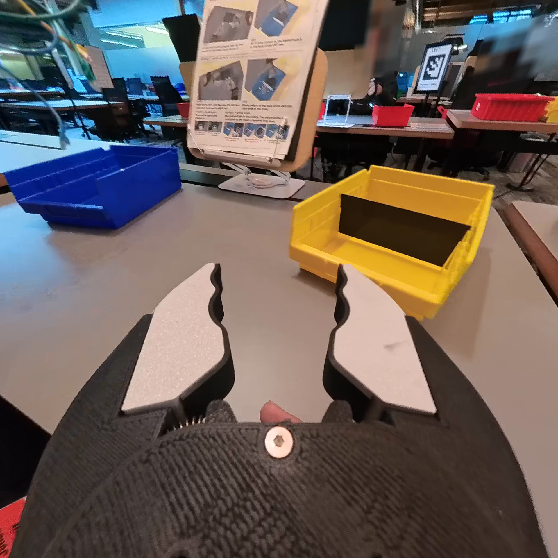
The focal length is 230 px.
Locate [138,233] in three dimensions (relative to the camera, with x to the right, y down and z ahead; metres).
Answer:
(-0.286, -0.093, 0.478)

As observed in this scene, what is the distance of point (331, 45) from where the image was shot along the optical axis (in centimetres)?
133.9

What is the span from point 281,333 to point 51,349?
0.266 m

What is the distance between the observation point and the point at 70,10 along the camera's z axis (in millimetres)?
630

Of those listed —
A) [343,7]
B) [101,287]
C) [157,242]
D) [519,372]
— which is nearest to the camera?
[519,372]

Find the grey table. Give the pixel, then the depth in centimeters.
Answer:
(151, 256), 41.5 centimeters

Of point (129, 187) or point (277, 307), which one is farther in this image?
point (129, 187)

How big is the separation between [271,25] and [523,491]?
2.409ft

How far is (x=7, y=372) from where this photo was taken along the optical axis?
247 mm

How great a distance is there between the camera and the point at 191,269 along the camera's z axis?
38.6 centimetres

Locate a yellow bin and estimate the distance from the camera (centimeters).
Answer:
(317, 229), 39.0 centimeters

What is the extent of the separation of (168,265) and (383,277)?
33.3 cm

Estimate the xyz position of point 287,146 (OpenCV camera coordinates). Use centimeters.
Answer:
(1.9, -28.8, 50.8)

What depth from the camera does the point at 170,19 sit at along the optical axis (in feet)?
5.100

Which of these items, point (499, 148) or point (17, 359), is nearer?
point (17, 359)

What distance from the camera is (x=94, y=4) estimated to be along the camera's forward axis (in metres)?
4.755

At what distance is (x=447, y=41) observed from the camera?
1.775 meters

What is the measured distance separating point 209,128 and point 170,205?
8.46 inches

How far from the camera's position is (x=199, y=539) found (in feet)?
0.125
